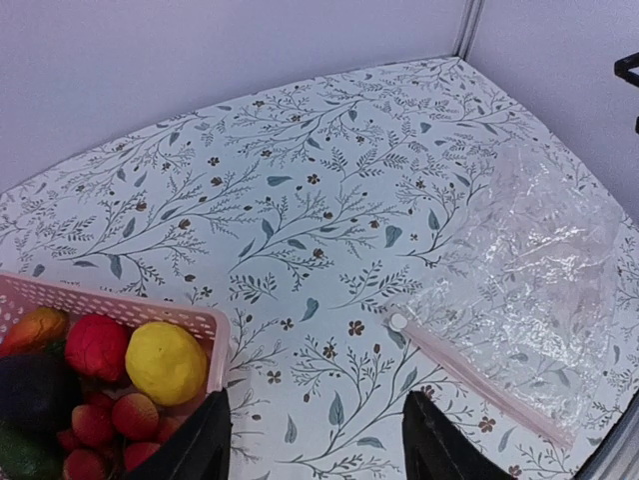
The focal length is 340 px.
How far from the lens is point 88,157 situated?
0.46m

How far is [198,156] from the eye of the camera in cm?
45.5

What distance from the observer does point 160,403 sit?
238 mm

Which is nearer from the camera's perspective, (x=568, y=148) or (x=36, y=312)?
(x=36, y=312)

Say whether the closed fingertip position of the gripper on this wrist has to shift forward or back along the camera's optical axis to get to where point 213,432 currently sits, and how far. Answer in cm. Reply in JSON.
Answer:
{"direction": "back", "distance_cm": 1.9}

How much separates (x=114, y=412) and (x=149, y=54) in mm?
465

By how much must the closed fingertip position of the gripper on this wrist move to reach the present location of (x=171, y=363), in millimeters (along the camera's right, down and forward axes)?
(-115, 49, 145)

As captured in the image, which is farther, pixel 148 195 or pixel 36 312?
pixel 148 195

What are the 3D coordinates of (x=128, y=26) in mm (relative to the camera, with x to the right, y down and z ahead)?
(-264, -292, 365)

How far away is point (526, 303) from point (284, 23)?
0.54 meters

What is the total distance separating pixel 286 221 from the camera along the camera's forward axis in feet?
1.30

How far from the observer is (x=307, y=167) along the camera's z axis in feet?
1.47

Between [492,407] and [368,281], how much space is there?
0.619ft

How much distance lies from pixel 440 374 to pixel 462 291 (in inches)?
3.89

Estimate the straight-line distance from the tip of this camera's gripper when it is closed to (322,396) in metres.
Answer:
0.22

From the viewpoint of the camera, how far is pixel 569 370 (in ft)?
0.97

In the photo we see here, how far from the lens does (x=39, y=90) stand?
1.154ft

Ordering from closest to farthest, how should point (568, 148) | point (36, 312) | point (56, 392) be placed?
point (56, 392) < point (36, 312) < point (568, 148)

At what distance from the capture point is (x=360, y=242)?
384 mm

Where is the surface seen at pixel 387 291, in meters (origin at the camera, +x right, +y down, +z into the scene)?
(0.075, 0.059, 0.351)

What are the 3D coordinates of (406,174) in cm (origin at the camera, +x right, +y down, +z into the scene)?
(12.3, -8.3, 44.7)

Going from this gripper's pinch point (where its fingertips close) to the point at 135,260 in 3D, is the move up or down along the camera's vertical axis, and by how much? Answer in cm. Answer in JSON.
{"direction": "up", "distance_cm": 2.3}

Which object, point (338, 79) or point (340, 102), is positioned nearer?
point (340, 102)

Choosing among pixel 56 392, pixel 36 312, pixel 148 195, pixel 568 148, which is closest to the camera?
pixel 56 392

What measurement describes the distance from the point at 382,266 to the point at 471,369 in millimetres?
146

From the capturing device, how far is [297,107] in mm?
523

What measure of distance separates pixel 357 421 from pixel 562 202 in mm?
442
